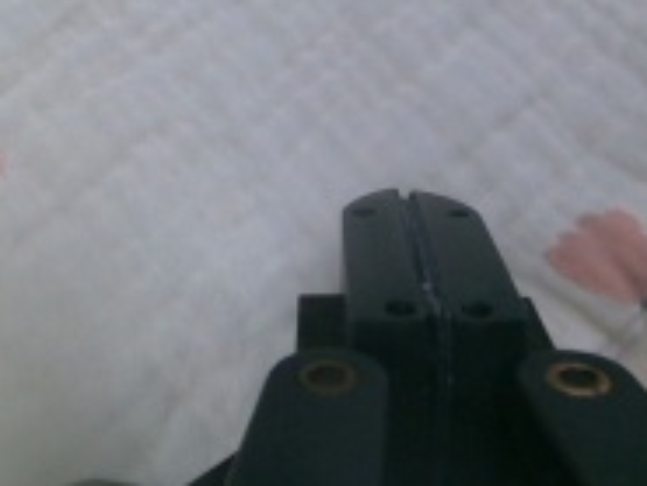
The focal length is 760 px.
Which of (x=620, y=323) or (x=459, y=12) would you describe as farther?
(x=459, y=12)

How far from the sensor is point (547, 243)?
9.7 centimetres

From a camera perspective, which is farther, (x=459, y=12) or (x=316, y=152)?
(x=459, y=12)

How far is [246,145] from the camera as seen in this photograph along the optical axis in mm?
112

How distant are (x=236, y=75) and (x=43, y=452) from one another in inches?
2.41

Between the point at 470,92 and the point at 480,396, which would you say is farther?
the point at 470,92

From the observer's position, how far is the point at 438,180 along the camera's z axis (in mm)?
104

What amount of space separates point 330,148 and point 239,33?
1.16 inches

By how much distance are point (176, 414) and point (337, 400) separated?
0.034 metres

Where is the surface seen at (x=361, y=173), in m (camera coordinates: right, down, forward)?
(0.005, -0.010, 0.105)

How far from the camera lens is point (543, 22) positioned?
0.431 feet

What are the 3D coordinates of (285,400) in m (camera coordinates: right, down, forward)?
(-0.003, 0.014, 0.068)

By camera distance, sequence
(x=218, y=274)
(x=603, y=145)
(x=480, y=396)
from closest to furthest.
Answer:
(x=480, y=396) < (x=218, y=274) < (x=603, y=145)

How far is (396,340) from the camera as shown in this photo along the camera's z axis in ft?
0.254

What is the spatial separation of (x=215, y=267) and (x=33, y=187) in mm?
31

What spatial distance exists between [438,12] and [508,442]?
3.33 inches

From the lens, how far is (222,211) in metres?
0.106

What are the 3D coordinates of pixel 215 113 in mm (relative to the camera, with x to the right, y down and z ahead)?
(-16, -20, 116)

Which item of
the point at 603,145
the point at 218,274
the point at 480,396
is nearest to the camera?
the point at 480,396

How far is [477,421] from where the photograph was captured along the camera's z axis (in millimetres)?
78

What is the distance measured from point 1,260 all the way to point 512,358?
0.229ft

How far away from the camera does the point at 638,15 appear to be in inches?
5.14

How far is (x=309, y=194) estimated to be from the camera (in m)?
0.105
